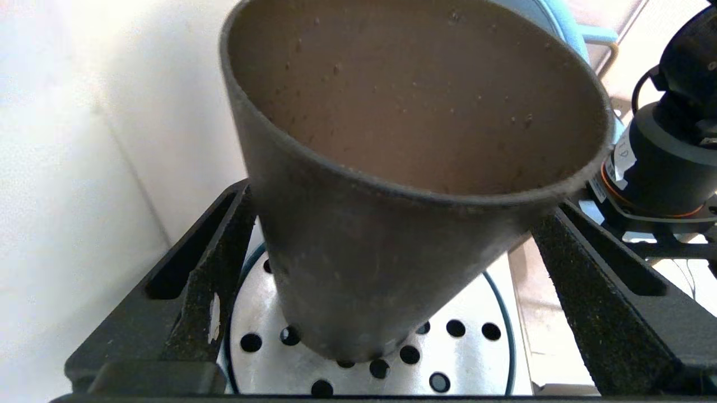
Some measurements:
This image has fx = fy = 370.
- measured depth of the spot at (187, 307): 0.074 metres.
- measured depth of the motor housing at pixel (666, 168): 0.297 metres.
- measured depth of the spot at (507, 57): 0.101 metres.
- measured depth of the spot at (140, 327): 0.068 metres.
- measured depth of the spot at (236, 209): 0.106 metres.
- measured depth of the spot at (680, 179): 0.297 metres.
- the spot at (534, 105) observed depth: 0.096 metres.
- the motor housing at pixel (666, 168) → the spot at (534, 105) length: 0.287 metres.
